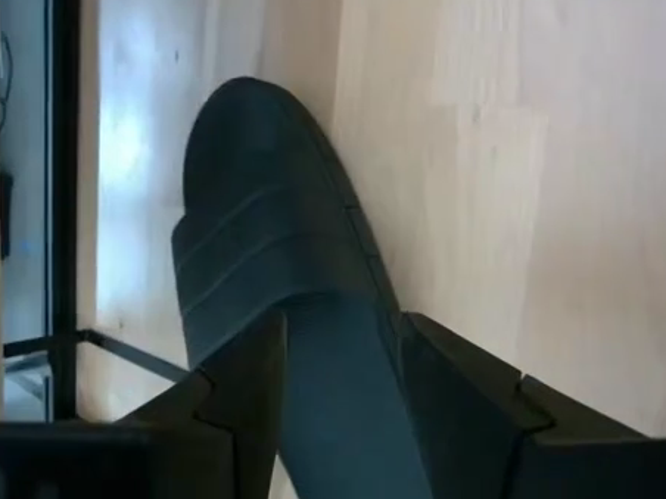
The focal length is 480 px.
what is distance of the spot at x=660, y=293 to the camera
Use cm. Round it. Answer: About 16 cm.
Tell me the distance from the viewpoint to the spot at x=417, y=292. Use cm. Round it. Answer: About 20 cm.
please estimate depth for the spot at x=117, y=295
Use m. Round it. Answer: About 0.33 m.
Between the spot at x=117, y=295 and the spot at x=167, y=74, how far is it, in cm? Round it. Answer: About 16 cm.
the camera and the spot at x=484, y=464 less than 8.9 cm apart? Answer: Yes.
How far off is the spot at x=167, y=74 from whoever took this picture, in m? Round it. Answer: About 0.29 m.
